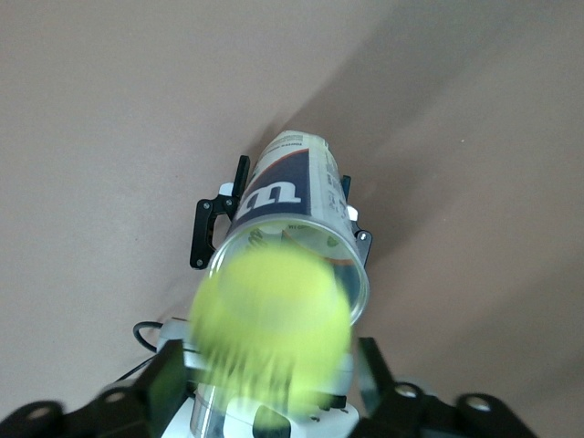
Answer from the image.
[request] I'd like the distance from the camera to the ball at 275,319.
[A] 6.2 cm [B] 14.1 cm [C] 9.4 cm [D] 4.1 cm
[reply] [B] 14.1 cm
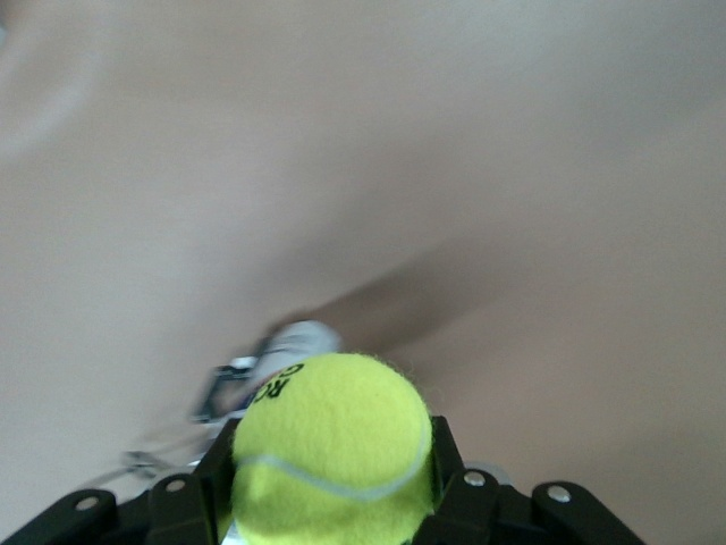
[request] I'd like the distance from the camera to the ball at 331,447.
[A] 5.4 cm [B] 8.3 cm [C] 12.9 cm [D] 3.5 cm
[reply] [C] 12.9 cm
